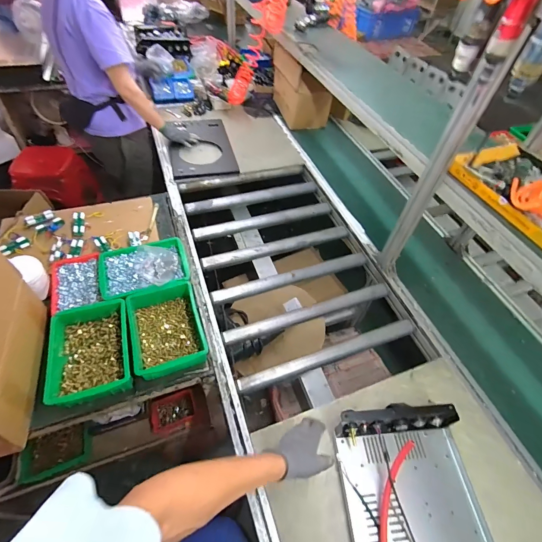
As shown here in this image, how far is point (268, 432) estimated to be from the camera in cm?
77.9

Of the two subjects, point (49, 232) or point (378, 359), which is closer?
point (49, 232)

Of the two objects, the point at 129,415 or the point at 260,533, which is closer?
the point at 260,533

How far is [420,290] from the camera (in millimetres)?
1166

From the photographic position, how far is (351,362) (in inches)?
52.71

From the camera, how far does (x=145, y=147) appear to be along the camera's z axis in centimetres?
156.5

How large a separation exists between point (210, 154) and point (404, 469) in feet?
4.607

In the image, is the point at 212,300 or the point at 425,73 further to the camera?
the point at 425,73

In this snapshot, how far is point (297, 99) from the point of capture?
5.339 ft

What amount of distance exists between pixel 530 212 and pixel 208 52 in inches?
84.32

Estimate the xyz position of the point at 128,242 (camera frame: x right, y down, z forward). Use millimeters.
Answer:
(-485, -100, 1089)

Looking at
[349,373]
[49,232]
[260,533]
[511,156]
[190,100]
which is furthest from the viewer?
[190,100]

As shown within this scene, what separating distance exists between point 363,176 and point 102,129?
121.8 cm

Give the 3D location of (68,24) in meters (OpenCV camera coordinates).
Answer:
(-0.725, -0.885, 1.122)

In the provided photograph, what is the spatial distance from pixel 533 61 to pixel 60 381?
1165 millimetres

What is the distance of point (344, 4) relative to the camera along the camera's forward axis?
187.3 cm

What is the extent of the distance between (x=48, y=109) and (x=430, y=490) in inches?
105.31

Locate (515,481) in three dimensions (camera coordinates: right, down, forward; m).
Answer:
(0.602, 0.517, 0.783)

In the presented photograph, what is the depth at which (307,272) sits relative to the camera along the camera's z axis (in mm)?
1134

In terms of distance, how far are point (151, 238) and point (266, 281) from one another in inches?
17.33

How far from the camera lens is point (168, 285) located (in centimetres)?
93.7

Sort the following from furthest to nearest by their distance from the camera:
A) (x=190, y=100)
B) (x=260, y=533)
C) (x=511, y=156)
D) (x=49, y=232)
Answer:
(x=190, y=100), (x=49, y=232), (x=511, y=156), (x=260, y=533)

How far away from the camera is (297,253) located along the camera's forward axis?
168.1 centimetres
